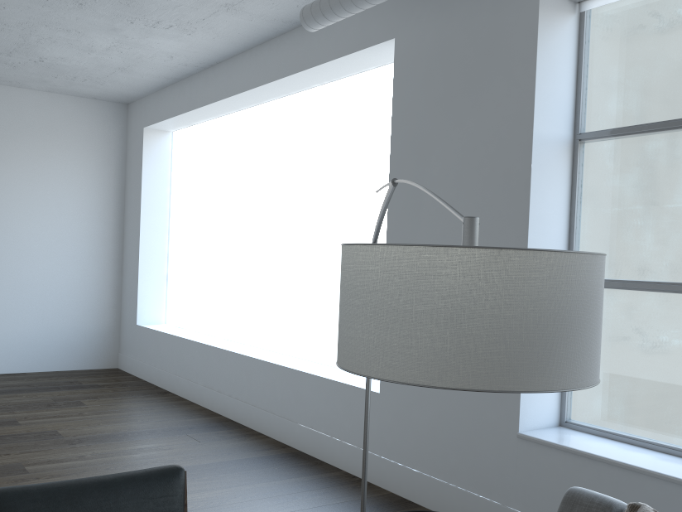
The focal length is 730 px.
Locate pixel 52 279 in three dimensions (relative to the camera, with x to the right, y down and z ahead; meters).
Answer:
(-3.36, 0.28, 8.50)

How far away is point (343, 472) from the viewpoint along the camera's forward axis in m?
4.95

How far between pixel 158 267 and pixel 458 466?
17.8 feet

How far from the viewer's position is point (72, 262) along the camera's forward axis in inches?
340

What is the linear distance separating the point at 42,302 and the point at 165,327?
1.49 meters

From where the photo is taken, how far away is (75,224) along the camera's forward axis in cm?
864

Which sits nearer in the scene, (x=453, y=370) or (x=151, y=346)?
(x=453, y=370)

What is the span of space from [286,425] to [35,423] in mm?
2105

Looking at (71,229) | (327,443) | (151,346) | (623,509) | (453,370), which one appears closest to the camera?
(453,370)

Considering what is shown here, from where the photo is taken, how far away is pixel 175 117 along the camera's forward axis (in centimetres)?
776

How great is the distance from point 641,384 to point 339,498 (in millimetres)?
11651

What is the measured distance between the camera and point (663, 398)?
14146 mm

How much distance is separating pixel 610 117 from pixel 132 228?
10.5 m

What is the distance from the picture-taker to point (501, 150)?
3951 mm

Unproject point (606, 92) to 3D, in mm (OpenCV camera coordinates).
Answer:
(5413, -3332, 15159)

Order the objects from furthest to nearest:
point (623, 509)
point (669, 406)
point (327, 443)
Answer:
point (669, 406) > point (327, 443) > point (623, 509)

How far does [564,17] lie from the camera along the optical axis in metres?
3.90

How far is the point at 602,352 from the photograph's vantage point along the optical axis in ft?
47.0

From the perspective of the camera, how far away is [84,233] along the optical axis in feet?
28.5

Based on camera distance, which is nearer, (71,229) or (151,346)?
(151,346)

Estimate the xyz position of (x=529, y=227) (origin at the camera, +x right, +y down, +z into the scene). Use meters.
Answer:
(0.97, -0.15, 3.78)

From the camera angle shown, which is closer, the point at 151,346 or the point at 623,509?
the point at 623,509

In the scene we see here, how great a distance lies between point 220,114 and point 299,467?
3.95 m
